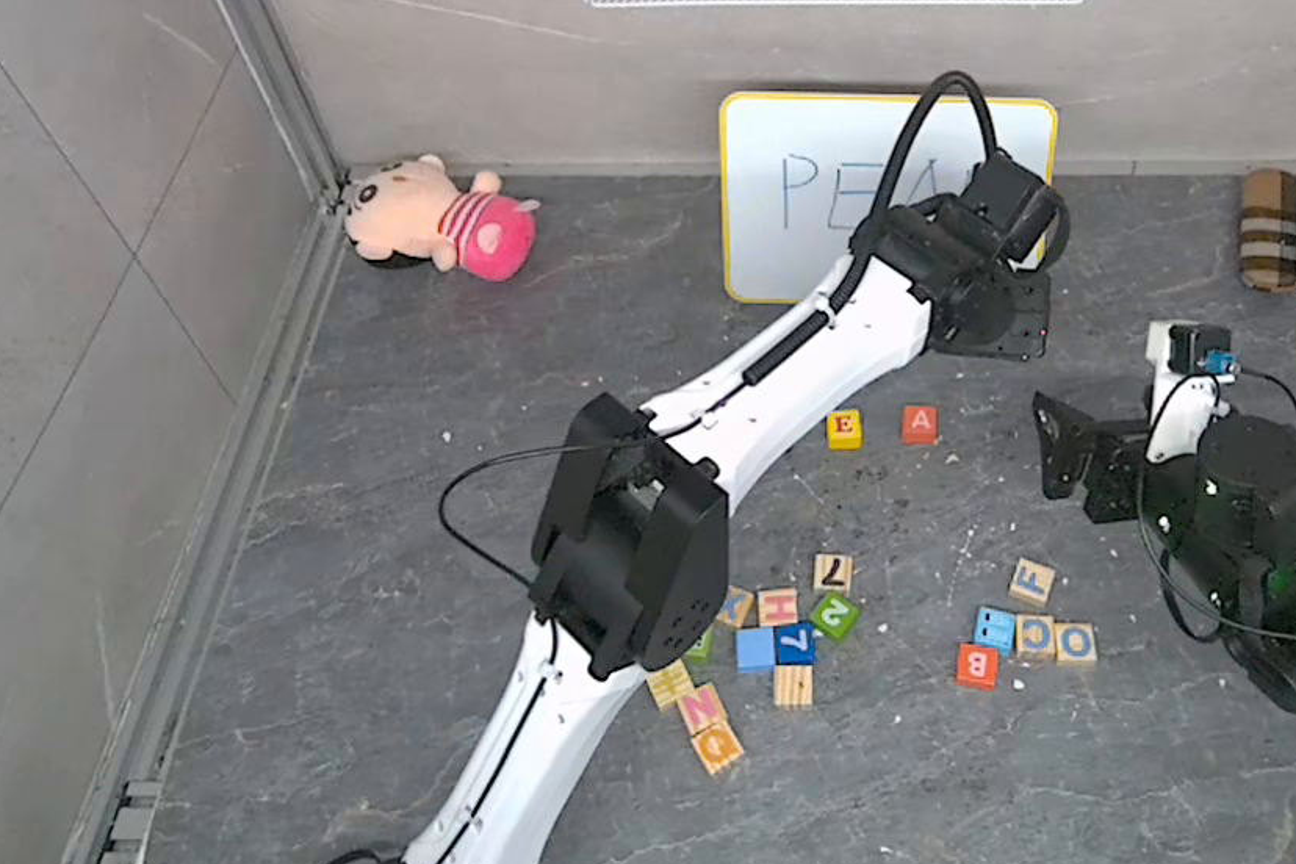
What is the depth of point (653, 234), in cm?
118.5
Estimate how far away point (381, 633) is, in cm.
91.2
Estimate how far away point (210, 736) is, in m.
0.86
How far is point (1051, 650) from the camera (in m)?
0.89
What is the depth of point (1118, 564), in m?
0.95
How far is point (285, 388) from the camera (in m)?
1.08
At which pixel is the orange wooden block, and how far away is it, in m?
(717, 747), 0.842 m
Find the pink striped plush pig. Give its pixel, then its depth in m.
(399, 212), 1.100 m
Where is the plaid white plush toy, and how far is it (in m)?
(1278, 252), 1.119 m
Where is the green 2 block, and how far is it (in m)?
(835, 615), 0.906 m
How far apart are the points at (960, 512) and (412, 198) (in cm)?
59.8
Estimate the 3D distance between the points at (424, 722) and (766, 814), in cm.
26.9
